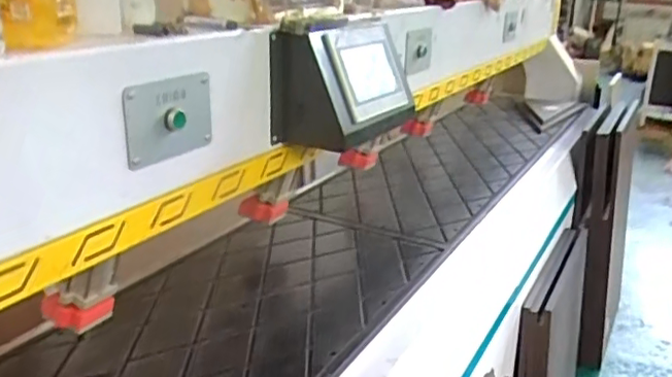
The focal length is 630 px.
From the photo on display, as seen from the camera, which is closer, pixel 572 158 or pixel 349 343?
pixel 349 343

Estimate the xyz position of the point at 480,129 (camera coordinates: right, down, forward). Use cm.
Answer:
(53.2, -21.8, 232.6)

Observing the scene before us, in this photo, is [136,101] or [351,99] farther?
[351,99]

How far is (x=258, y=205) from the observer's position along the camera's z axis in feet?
4.021

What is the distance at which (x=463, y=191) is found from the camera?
1.691 m

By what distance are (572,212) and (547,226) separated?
6.03 inches

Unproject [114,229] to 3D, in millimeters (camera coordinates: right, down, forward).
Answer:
(-262, 48, 751)

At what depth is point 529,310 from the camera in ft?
5.526

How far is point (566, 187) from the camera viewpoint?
2.294 meters

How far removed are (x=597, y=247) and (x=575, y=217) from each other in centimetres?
14.2

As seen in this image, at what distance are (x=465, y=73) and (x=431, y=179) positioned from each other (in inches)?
17.32

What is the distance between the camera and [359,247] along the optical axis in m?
1.337

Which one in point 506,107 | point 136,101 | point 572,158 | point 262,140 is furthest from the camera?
point 506,107

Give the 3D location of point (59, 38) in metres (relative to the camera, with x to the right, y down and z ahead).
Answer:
(-0.290, -0.157, 0.664)

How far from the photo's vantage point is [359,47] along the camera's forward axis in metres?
1.009

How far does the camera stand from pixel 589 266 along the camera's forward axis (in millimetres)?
2291

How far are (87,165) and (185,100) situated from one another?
0.222 m

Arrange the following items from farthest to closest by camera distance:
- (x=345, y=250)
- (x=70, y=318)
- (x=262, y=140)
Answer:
(x=345, y=250)
(x=262, y=140)
(x=70, y=318)

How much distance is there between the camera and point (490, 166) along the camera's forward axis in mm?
1900

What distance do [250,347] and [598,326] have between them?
1.830m

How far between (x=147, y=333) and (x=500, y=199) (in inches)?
42.62

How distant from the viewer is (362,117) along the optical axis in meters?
1.030

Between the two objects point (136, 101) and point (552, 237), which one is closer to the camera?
point (136, 101)
